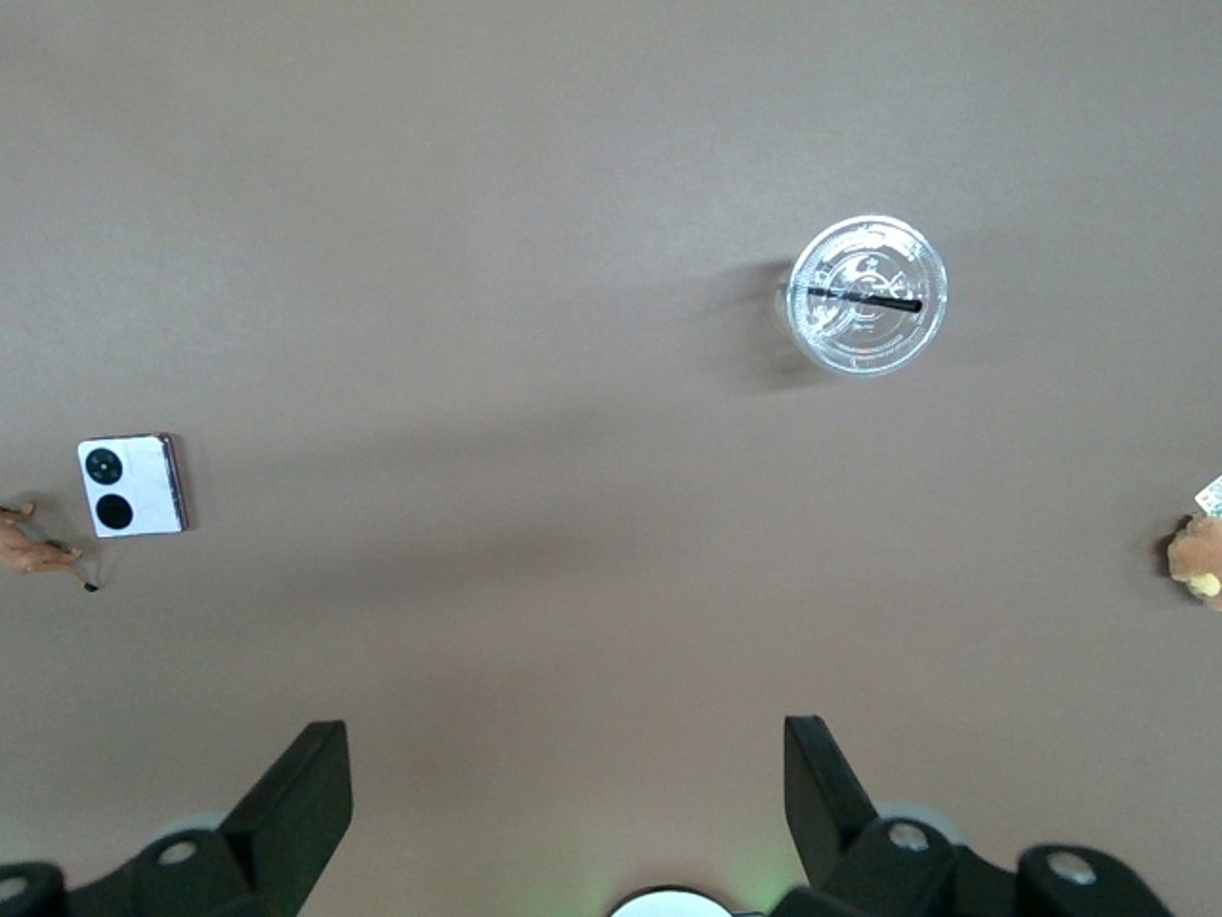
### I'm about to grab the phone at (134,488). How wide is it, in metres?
0.079 metres.

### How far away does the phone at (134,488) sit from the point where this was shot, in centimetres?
62.0 centimetres.

